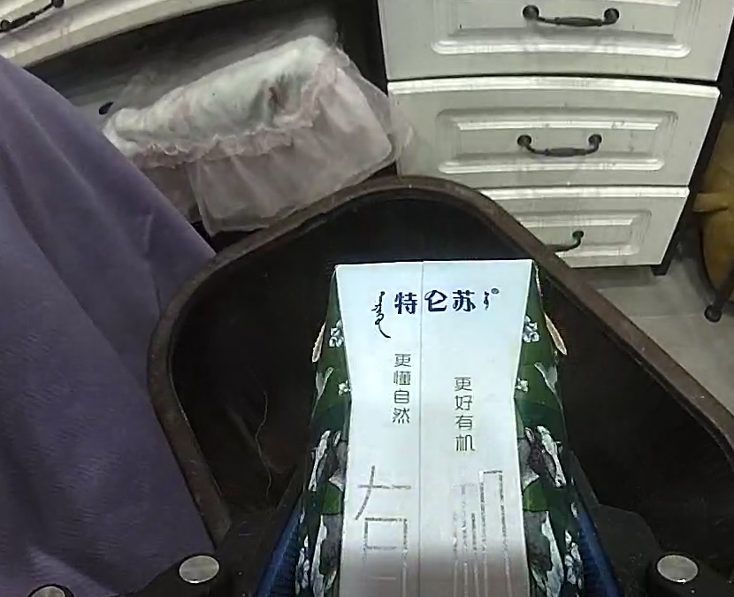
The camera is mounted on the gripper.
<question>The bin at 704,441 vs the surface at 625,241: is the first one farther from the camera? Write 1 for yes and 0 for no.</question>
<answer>0</answer>
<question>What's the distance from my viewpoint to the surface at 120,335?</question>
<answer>approx. 25 centimeters</answer>
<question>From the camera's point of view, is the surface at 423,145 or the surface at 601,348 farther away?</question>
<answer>the surface at 423,145</answer>
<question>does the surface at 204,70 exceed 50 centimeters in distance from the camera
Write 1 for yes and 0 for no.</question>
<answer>1</answer>
